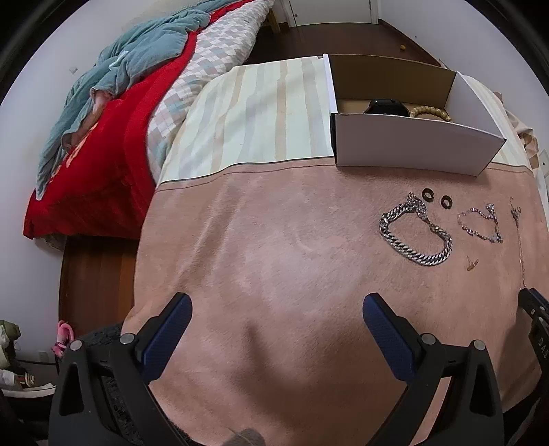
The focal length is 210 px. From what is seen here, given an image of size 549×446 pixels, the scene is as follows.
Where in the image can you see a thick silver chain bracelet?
[415, 233]

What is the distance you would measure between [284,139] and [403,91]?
0.173m

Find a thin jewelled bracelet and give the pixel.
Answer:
(480,223)

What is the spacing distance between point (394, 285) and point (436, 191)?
105 mm

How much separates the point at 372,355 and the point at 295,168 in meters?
0.187

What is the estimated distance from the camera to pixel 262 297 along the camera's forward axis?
0.173 m

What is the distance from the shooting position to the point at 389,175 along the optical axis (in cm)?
17.9

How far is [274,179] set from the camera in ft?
0.683

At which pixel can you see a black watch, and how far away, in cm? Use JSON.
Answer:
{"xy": [386, 107], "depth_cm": 17.6}

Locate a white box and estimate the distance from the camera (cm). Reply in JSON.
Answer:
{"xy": [411, 147], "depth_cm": 14.6}

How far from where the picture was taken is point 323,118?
22.1cm

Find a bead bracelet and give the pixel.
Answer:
[431, 111]

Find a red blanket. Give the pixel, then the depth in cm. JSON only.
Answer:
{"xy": [103, 164], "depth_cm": 28.6}

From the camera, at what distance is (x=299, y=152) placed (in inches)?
8.36

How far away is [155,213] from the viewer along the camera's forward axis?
0.770 feet

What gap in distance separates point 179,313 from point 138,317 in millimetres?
155

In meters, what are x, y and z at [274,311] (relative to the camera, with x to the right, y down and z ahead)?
(-0.001, 0.066, 0.167)

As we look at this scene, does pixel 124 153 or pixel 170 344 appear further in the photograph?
pixel 124 153

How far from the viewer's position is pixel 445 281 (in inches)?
5.32

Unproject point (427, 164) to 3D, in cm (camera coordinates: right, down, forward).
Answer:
(15.1, -6.8, 16.2)

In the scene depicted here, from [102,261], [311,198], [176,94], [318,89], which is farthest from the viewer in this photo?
[102,261]

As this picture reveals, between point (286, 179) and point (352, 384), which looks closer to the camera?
point (352, 384)

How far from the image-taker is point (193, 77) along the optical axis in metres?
0.323
